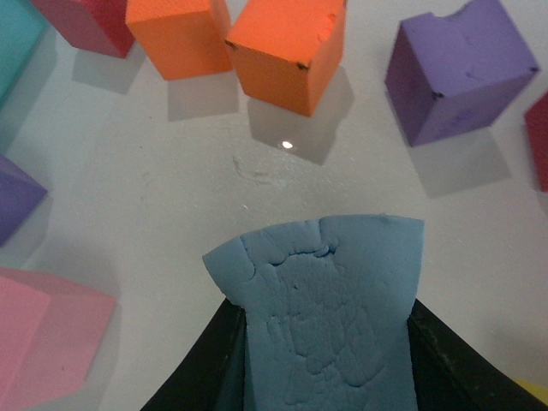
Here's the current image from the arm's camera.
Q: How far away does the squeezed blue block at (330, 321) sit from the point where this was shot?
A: Approx. 8.8 cm
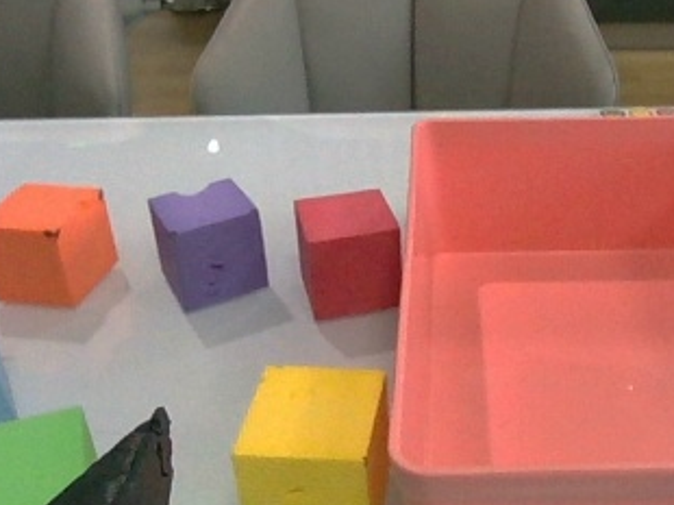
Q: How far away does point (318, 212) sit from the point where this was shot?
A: Approx. 57.3 cm
